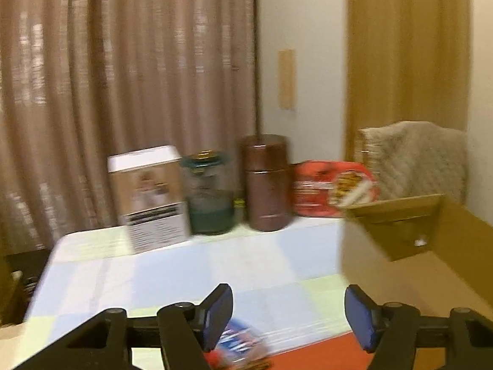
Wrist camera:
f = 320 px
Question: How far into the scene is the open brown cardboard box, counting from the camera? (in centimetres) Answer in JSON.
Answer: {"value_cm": 52.0}

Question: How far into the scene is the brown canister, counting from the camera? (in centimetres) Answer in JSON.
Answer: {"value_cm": 65.2}

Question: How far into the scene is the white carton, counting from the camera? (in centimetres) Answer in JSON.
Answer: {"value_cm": 56.8}

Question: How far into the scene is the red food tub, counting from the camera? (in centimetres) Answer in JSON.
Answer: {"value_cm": 72.5}

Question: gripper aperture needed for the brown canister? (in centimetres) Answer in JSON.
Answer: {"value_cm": 11.5}

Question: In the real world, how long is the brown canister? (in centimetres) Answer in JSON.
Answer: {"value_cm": 21.1}

